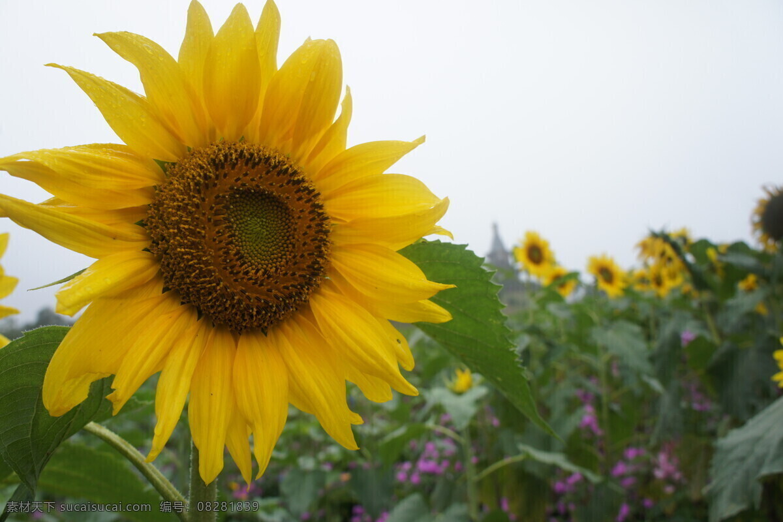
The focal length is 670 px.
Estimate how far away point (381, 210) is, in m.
0.367
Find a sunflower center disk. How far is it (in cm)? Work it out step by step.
Position in the image: (240, 235)
Opposite edges: (187, 155), (292, 311)
Apparent size = √((292 - 187)² + (311 - 155)²) = 188 px
Real size ≈ 10.4 cm
Depth = focal length × real size / apparent size = 670 × 10.4 / 188 = 37.1 cm
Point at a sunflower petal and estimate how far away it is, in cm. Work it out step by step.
Position in the image: (213, 403)
Opposite edges: (205, 483), (219, 328)
Apparent size = √((219 - 205)² + (483 - 328)²) = 156 px
Real size ≈ 7.8 cm
Depth = focal length × real size / apparent size = 670 × 7.8 / 156 = 33.5 cm
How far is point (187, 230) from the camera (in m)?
0.359
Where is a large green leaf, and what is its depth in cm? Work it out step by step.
Position in the image: (474, 321)
Opposite edges: (428, 241), (555, 435)
Apparent size = √((555 - 428)² + (435 - 241)²) = 232 px
Real size ≈ 13.6 cm
Depth = focal length × real size / apparent size = 670 × 13.6 / 232 = 39.3 cm
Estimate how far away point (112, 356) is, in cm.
32.5
